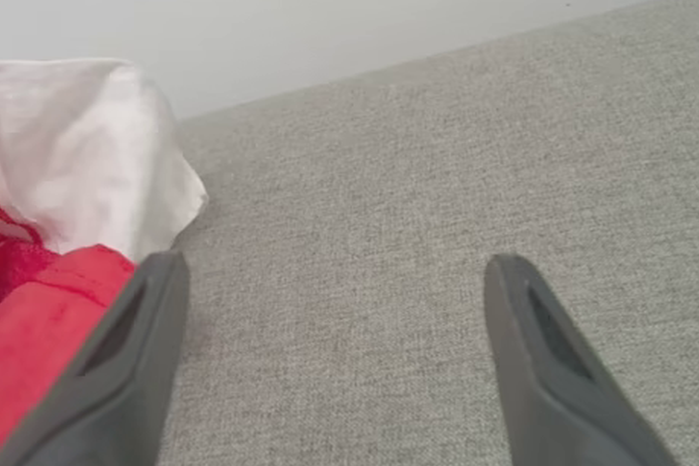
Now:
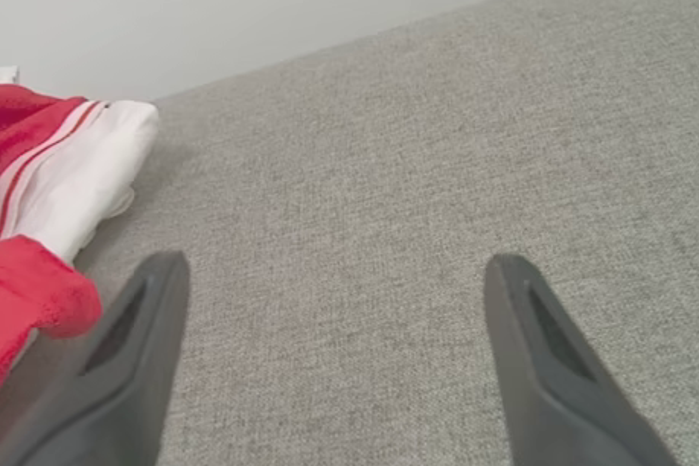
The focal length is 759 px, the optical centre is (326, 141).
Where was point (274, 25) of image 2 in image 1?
[336, 38]
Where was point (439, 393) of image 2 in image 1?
hidden
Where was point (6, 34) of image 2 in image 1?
[72, 37]
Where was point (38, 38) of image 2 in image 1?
[103, 42]
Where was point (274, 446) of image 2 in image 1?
out of view
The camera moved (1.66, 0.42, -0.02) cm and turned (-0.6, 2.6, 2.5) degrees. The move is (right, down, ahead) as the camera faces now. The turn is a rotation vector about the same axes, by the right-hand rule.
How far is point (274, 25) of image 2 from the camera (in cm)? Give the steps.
Same point in image 1: (336, 38)
Lens distortion: small
Without the rotation = (336, 38) rotated by (0.6, -2.6, -2.5) degrees = (297, 30)
Shift in x = 297 - 274 = 23 px
Pixels from centre = 297 - 326 = -29 px
Depth = (focal length * move right - pixels from centre * move ahead) / shift = (759 * 1.66 - (-29) * (-0.02)) / 23 = (1259.94 - 0.58) / 23 = 1259.36 / 23 = 54.8 cm
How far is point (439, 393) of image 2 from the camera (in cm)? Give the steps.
Same point in image 1: hidden, so can't triangulate
Estimated depth ~ 17.7 cm
